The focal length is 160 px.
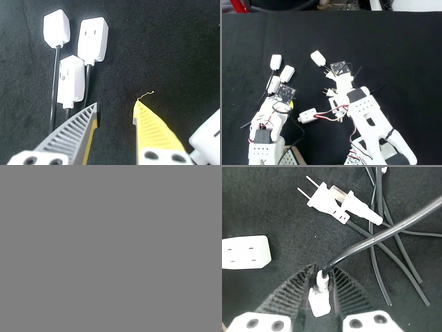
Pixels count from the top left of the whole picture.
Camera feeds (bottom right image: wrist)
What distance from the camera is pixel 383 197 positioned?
5.53 inches

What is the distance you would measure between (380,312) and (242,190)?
0.156 metres

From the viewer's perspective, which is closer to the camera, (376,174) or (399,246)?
(376,174)

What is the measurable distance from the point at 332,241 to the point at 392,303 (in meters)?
0.093

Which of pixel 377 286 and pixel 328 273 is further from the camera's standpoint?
pixel 377 286

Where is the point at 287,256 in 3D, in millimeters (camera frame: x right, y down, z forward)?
(-44, 10, 163)

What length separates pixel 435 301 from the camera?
16.3 centimetres

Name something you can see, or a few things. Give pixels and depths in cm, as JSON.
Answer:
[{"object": "loose two-prong plug", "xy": [323, 201], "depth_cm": 13.6}, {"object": "white plug", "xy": [319, 299], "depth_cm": 13.0}]

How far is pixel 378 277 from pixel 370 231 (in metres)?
0.047

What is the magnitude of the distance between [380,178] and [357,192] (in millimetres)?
22

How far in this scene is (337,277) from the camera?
0.114m

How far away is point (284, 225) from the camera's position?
155 mm

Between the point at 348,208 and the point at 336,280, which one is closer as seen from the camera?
the point at 336,280

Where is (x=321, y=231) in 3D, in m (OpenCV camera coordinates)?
(-0.008, -0.016, 0.153)

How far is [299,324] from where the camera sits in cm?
8.6

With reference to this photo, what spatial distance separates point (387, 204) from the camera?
142 millimetres

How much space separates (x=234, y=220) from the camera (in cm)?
15.8

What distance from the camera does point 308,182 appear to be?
0.142 meters
